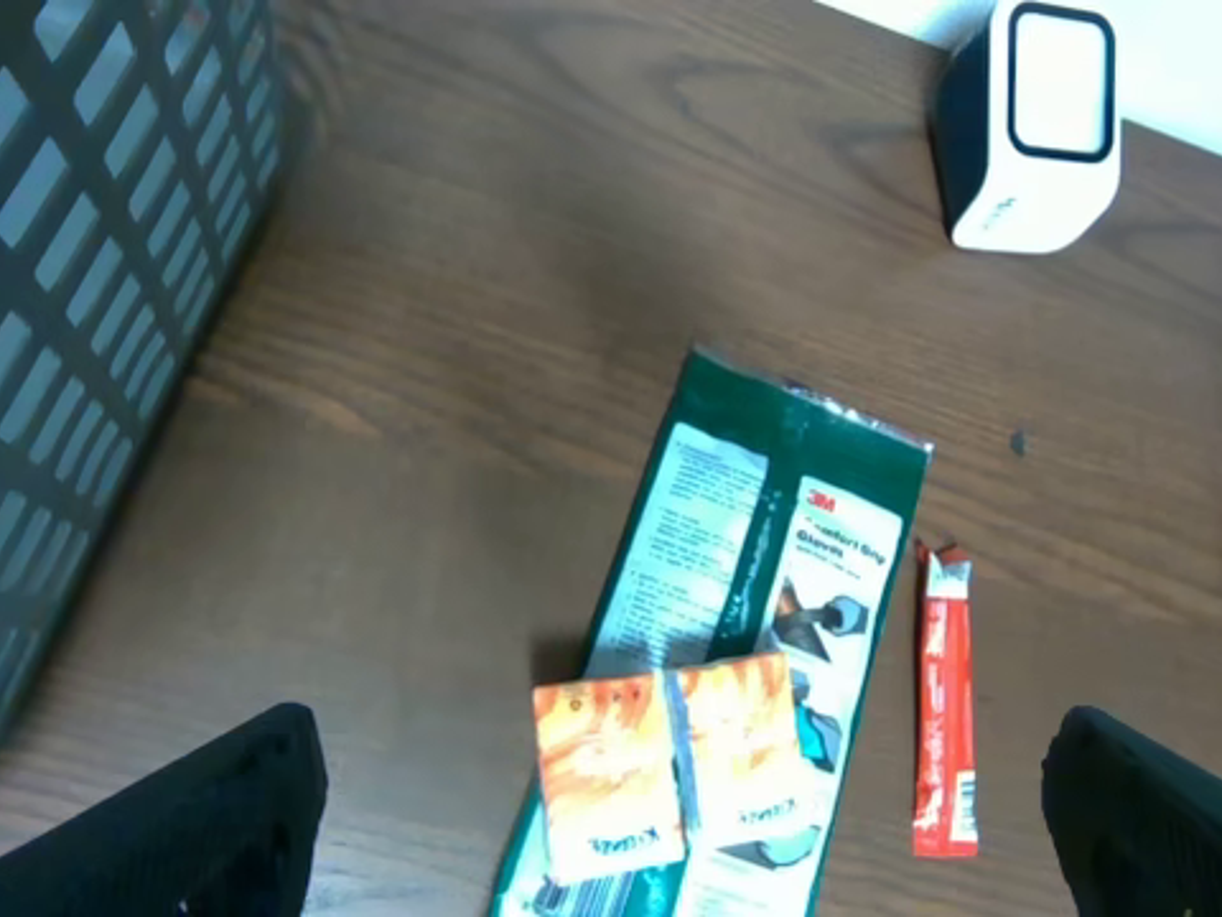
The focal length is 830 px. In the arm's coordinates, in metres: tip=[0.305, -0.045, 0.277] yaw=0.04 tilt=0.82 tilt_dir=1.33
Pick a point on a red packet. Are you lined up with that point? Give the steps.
Red packet: at (945, 760)
Spot straight below the gripper: (486, 738)
Error right in the image ≈ 0.218 m
Error up in the image ≈ -0.010 m
Image right, in the arm's axes = (cos(yaw), sin(yaw)) = (cos(0.04), sin(0.04)) = (0.999, 0.040)
Image up, in the arm's axes = (-sin(yaw), cos(yaw)) = (-0.040, 0.999)
Move = error right × image right + error up × image up = 0.218 × (0.999, 0.040) + (-0.010) × (-0.040, 0.999) = (0.218, -0.001) m
Goal = tip + move = (0.305, -0.045) + (0.218, -0.001) = (0.523, -0.046) m
Length of the move = √(0.218² + (-0.001)²) = 0.218 m
Lined up (within 0.02 m)? 0.218 ≥ 0.02, so no
